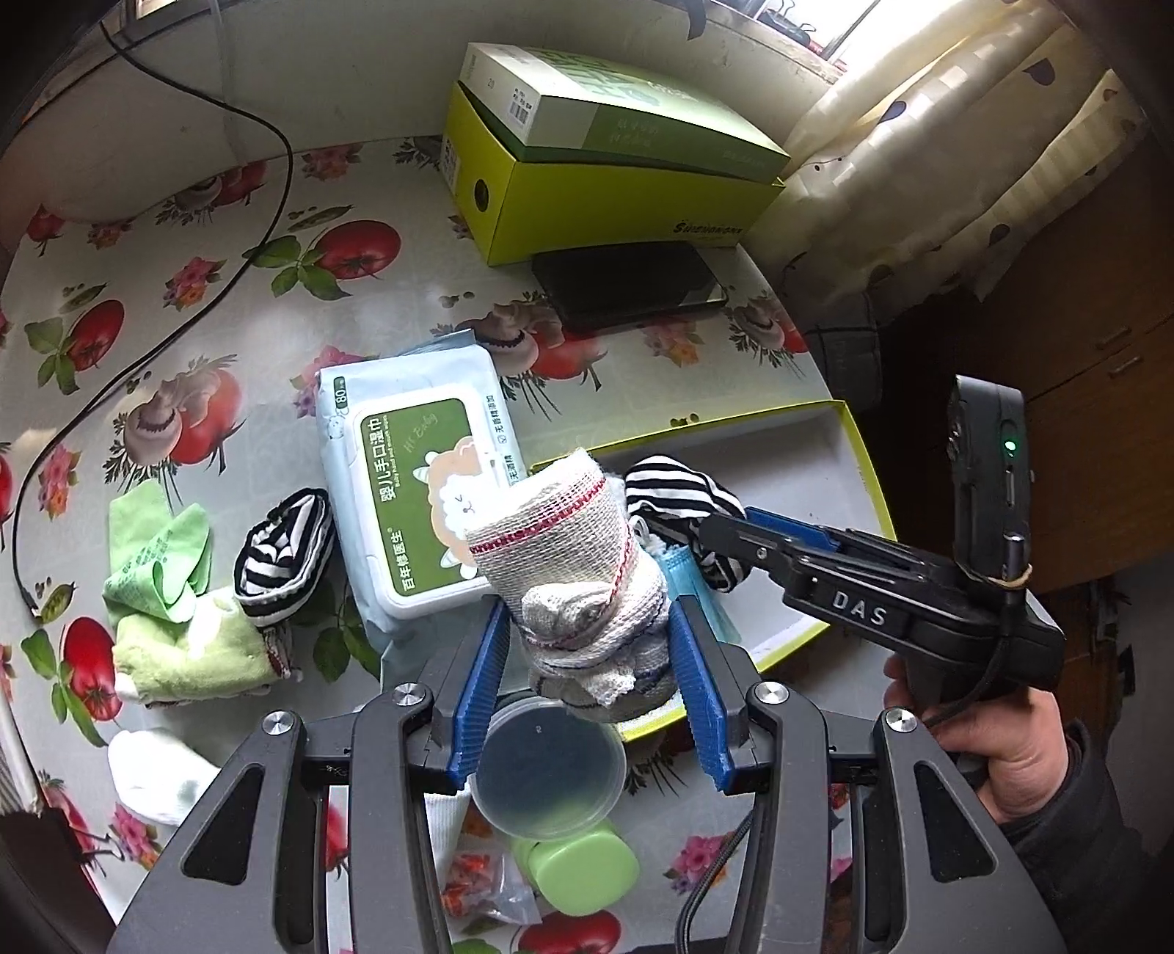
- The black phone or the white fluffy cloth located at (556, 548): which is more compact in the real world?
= white fluffy cloth
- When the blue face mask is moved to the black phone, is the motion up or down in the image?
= up
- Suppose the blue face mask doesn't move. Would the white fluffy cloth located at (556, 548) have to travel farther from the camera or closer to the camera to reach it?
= farther
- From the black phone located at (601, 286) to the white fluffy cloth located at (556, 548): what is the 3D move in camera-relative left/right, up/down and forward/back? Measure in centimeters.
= left by 2.0; down by 16.9; back by 21.0
